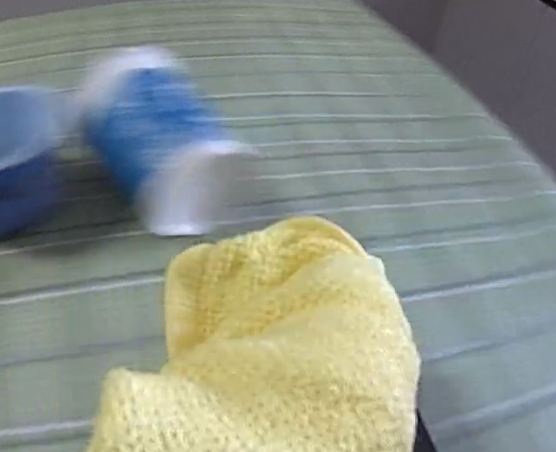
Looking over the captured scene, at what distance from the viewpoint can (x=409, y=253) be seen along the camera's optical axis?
0.28 m

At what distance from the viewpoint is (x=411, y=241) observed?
0.28m

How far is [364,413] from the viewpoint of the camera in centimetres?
8.9

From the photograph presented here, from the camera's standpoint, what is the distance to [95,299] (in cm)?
22.7

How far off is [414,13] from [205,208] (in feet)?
6.19

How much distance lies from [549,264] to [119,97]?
0.26 metres

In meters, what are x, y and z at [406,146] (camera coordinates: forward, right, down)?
(0.357, 0.091, -0.058)

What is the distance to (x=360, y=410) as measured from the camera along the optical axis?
0.09m

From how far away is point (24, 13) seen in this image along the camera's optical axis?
4.564 ft

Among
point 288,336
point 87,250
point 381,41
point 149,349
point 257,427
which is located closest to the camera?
point 257,427

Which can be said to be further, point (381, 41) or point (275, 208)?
point (381, 41)

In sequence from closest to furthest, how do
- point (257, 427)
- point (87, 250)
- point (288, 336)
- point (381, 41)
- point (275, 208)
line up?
point (257, 427)
point (288, 336)
point (87, 250)
point (275, 208)
point (381, 41)

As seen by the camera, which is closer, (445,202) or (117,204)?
(117,204)

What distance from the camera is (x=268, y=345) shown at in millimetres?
101

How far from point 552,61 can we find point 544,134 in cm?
24.4

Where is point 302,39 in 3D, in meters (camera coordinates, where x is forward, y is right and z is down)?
(0.477, 0.023, -0.183)

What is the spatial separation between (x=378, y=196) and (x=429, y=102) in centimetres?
15.1

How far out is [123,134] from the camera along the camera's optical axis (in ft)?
0.77

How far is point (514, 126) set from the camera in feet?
5.36

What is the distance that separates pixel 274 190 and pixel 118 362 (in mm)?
140

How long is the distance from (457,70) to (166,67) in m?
1.86

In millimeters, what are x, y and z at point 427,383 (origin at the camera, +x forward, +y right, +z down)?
(215, 68, 70)

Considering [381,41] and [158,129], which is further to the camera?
[381,41]
